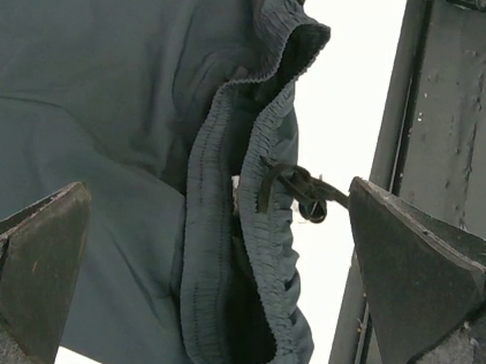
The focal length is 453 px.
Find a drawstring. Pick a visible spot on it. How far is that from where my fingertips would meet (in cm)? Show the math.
Where the fingertips would meet: pixel (218, 192), depth ≈ 14.9 cm
Drawstring: pixel (303, 192), depth ≈ 37.4 cm
Forward = object depth − fingertip depth = 37.4 − 14.9 = 22.5 cm
Right of the fingertips ≈ 6.8 cm
Down from the fingertips ≈ 2.8 cm
Total distance = √(forward² + right² + down²) = √(22.5² + 6.8² + 2.8²) = 23.7 cm
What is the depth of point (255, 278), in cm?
33.4
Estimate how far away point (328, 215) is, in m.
0.40
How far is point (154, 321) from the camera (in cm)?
33.5
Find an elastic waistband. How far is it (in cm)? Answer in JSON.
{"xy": [244, 204], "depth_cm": 36.0}
